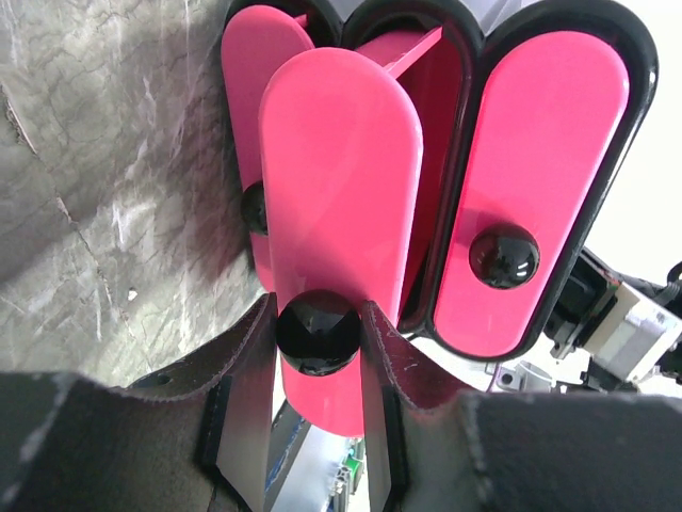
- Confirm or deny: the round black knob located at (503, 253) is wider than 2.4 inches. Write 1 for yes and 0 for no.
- 0
